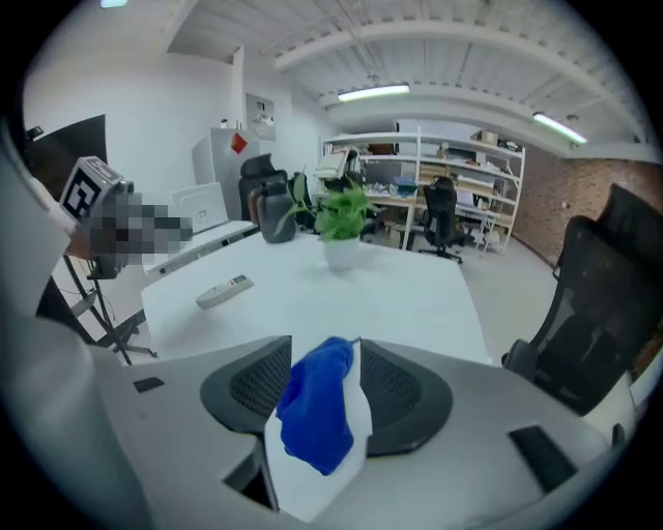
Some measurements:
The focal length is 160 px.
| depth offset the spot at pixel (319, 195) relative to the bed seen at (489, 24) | Not in frame |
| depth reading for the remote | 1.0 ft |
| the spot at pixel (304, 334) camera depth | 0.8 ft |
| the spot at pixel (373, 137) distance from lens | 7.7 ft |
